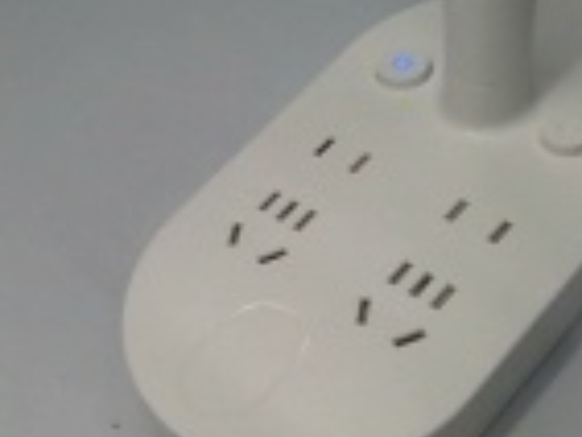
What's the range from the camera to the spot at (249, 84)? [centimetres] 33.1 cm
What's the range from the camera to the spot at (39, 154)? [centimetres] 32.8 cm
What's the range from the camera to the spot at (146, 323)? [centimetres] 23.5 cm
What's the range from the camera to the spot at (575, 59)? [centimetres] 27.1 cm
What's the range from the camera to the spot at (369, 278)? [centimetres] 23.4 cm
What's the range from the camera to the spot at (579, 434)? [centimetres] 23.3 cm
